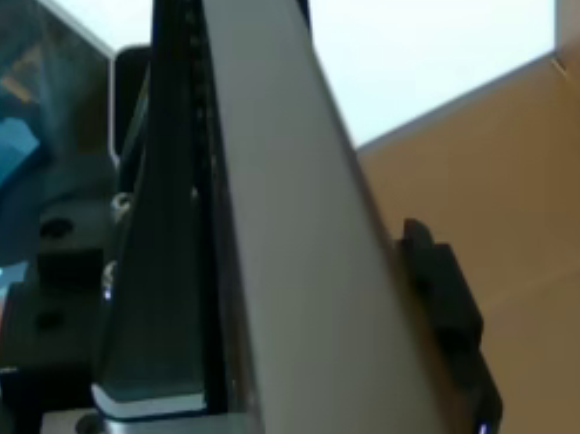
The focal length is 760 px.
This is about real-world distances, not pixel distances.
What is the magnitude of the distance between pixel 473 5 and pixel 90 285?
58.1 cm

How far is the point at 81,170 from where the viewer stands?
2.558ft

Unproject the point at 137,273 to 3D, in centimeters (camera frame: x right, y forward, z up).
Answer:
(-2.5, 12.4, -0.9)

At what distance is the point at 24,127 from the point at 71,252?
1.837ft

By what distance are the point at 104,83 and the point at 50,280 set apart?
0.519 meters

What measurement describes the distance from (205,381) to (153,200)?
0.105 feet

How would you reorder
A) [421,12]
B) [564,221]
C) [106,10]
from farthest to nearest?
[564,221], [421,12], [106,10]

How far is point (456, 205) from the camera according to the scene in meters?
0.815

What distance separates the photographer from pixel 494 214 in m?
0.806

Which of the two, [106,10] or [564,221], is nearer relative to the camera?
[106,10]

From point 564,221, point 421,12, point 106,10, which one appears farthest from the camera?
point 564,221

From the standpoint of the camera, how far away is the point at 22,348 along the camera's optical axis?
15.8cm

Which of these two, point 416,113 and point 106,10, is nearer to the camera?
point 106,10

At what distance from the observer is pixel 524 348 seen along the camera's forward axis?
77.2cm

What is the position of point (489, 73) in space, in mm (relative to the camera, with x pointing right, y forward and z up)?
(208, 802, 151)

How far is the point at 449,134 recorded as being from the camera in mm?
830

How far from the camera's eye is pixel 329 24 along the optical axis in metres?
0.631

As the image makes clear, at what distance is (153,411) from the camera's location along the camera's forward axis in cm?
13.1

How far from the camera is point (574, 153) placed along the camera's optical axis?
0.799 m

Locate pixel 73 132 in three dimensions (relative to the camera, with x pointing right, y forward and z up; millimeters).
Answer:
(-206, 714, 81)

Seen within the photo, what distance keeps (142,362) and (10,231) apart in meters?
0.769

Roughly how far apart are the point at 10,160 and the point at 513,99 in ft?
1.717
